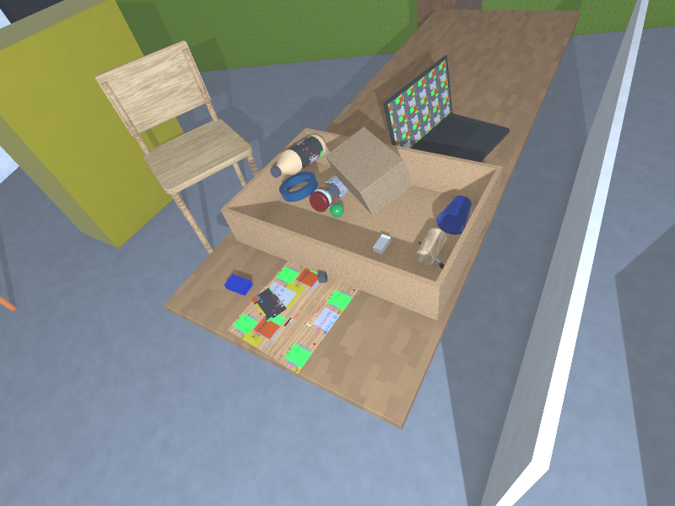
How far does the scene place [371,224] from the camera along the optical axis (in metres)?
1.062

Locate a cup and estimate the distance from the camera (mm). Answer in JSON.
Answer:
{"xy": [451, 221], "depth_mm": 1008}

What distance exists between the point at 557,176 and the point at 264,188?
1.620m

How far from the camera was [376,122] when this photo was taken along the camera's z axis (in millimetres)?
1396

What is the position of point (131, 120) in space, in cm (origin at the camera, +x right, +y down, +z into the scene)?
(-96.0, -61.9, 181.7)

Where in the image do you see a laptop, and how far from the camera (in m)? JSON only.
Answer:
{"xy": [435, 121], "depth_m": 1.280}

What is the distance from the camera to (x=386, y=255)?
3.226ft

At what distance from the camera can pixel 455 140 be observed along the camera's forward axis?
1.230 metres

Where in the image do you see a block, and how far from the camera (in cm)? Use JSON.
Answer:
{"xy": [381, 244], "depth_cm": 98.6}

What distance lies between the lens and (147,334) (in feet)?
5.852

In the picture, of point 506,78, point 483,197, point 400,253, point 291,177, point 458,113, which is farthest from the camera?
point 506,78

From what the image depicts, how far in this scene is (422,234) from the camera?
3.305 feet

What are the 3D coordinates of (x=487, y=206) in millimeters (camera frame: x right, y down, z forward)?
(358, -112, 933)

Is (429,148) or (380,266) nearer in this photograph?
(380,266)

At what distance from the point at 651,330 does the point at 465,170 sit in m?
1.037

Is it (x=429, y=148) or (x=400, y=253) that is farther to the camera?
(x=429, y=148)

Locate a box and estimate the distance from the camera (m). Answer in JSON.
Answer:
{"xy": [369, 170], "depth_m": 0.921}

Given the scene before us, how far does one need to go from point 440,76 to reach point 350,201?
49.7 cm

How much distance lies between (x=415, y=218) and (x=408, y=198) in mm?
81

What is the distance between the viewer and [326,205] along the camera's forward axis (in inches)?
40.52

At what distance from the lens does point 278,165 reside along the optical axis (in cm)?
107.5
